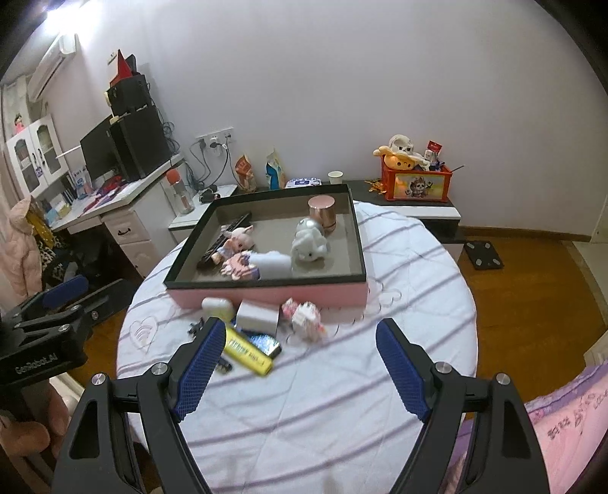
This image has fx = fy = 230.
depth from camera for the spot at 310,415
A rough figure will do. 20 cm
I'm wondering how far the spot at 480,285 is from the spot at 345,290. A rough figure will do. 123 cm
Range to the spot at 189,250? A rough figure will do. 37 cm
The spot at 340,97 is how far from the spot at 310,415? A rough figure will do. 121 cm
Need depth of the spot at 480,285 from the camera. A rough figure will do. 103 cm
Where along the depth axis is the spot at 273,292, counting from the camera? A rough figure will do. 28 cm
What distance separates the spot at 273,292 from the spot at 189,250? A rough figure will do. 19 cm
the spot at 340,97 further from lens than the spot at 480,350 Yes
